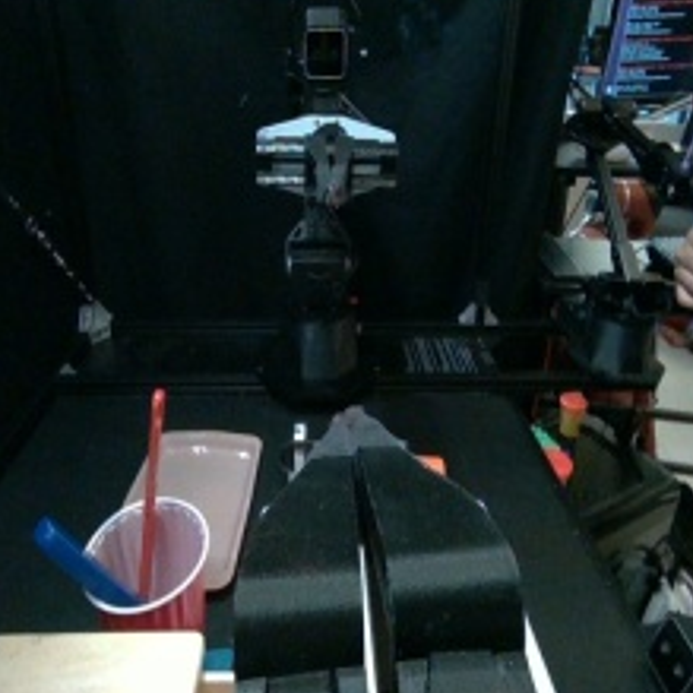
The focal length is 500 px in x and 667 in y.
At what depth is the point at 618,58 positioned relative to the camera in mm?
875

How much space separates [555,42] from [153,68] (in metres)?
0.695

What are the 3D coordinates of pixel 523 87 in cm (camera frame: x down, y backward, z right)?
(-35.5, -91.2, 32.3)

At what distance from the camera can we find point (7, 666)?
31.9 cm

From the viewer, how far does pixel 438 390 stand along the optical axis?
79.9 cm

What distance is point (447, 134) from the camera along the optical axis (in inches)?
36.15

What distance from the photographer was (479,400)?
78.4 cm

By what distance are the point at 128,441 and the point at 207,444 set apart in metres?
0.120

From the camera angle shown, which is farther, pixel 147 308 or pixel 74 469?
pixel 147 308

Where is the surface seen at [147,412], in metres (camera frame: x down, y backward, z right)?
(0.078, -0.769, -0.312)

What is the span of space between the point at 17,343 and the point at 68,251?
0.185m

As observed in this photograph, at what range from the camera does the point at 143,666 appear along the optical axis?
32.1 cm

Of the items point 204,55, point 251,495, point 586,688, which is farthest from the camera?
point 204,55

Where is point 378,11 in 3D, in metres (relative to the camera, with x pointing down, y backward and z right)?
(-0.440, -0.873, 0.055)

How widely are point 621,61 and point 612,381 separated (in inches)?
16.86

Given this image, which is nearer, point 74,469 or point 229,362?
point 74,469

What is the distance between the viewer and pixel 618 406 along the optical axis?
1.067 meters

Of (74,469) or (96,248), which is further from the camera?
(96,248)

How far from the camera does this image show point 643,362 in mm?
790

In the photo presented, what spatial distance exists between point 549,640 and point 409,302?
2.018 ft

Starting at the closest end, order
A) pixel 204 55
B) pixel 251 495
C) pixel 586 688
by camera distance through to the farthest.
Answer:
1. pixel 586 688
2. pixel 251 495
3. pixel 204 55

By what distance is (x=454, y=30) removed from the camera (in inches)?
34.81

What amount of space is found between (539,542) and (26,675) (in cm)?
50.2
